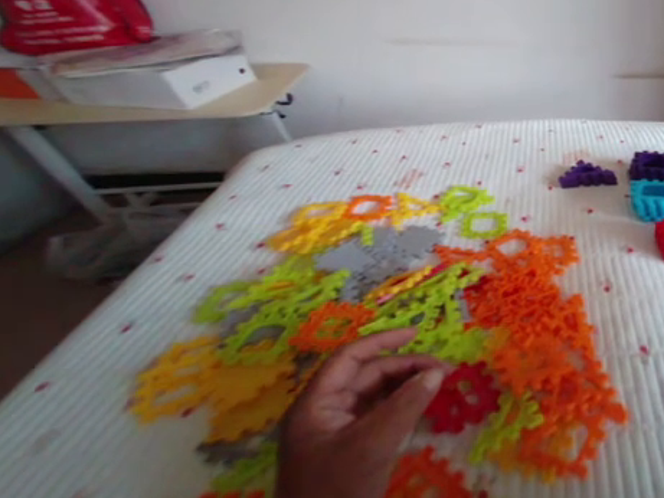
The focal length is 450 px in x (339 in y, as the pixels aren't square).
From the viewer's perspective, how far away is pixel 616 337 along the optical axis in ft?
1.230

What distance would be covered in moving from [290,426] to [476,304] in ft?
0.592

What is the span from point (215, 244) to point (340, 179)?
161 mm

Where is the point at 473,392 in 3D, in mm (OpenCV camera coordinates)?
(102, 145, 390)

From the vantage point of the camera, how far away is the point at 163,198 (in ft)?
6.756

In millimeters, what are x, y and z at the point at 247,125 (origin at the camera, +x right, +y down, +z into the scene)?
(-247, -462, 1506)

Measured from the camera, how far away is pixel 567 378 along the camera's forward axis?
0.351m

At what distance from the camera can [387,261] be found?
20.64 inches

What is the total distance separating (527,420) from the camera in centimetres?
34.6

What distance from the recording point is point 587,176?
510mm

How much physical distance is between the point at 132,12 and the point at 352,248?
124.7cm

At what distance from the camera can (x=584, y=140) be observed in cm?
60.7

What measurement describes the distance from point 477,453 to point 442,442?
31 mm

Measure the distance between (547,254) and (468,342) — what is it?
0.135 m

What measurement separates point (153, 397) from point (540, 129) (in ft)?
1.865

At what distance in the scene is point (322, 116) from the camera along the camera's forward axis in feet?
4.546

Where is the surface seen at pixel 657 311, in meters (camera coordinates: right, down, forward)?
(0.268, 0.093, 0.373)

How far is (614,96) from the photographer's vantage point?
1024 mm
